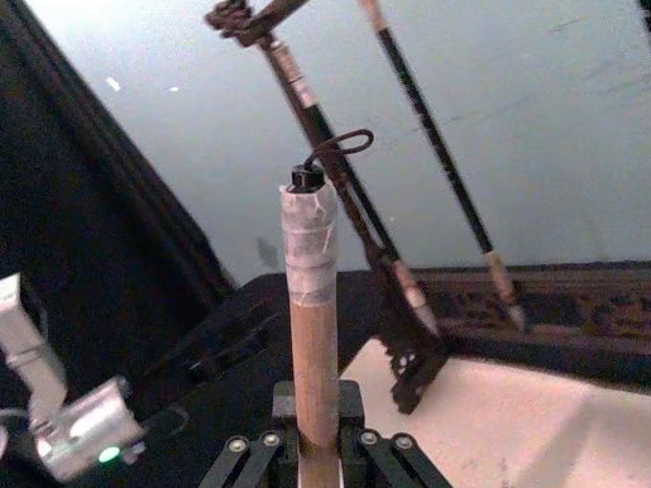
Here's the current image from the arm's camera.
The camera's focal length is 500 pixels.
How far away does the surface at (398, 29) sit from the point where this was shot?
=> 0.478 metres
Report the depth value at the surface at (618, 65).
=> 0.383 metres
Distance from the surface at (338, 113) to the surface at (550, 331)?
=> 0.353 metres
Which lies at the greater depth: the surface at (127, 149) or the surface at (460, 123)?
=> the surface at (127, 149)
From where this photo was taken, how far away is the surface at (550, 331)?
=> 0.352 metres
